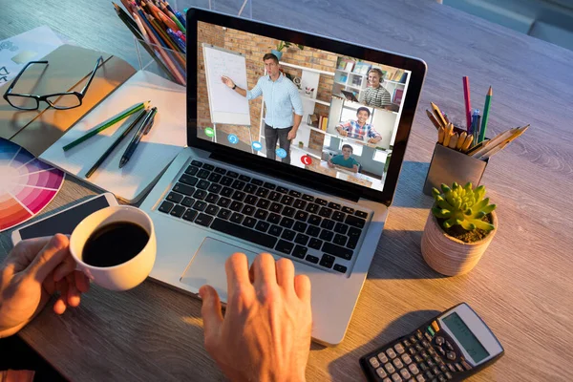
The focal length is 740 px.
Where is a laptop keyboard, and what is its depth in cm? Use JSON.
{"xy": [267, 216], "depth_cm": 95.2}
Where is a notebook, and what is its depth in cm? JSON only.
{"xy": [146, 149], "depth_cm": 105.0}
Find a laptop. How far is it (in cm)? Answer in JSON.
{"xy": [275, 189], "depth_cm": 98.1}
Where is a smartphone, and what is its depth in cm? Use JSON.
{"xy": [64, 219], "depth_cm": 95.0}
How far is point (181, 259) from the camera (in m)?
0.92
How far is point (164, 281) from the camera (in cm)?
89.3
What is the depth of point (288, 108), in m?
0.94
